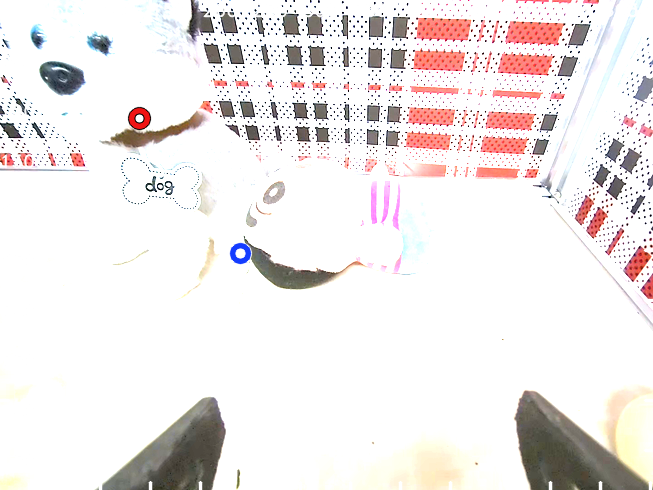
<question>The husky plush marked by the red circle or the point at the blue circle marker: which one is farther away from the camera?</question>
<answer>the point at the blue circle marker</answer>
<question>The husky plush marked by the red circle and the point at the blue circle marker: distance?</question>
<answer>13.5cm</answer>
